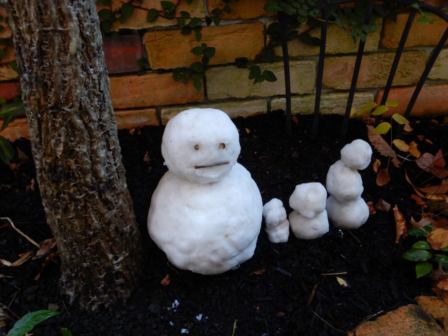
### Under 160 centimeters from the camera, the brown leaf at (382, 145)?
Yes

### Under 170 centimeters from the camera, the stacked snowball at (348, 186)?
Yes

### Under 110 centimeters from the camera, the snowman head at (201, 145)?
Yes

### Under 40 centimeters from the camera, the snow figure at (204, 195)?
No

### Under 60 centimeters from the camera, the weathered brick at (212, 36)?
No

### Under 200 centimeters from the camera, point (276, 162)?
Yes

